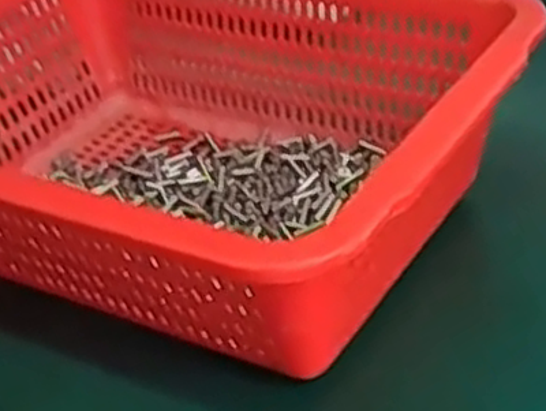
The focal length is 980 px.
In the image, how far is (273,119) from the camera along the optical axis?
1.874ft

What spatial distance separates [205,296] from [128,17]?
0.277 metres

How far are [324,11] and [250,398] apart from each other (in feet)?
0.739

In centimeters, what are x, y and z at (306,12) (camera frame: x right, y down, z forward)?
(1.9, -10.4, 53.9)

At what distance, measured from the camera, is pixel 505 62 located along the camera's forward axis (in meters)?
0.417

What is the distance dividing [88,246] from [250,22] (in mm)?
217

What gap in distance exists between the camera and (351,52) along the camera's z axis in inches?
20.56

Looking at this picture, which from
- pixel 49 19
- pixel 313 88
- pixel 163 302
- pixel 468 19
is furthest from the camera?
pixel 49 19

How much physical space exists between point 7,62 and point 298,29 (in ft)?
0.544

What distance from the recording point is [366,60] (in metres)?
0.514

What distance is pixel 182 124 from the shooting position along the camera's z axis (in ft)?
1.966

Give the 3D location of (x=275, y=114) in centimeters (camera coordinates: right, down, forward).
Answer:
(0.2, -5.2, 56.9)

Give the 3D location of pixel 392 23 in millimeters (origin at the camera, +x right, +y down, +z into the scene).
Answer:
(61, -91, 499)

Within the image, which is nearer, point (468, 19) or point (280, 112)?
point (468, 19)

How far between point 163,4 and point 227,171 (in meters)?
0.131

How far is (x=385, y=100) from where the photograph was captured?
0.519 m

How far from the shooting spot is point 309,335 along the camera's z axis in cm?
38.6

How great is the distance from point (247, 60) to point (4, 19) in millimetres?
141

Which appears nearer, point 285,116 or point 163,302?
point 163,302

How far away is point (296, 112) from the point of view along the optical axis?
55.4cm

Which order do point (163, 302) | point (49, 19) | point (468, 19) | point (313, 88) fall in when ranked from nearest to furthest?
point (163, 302) → point (468, 19) → point (313, 88) → point (49, 19)

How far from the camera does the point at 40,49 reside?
605 millimetres
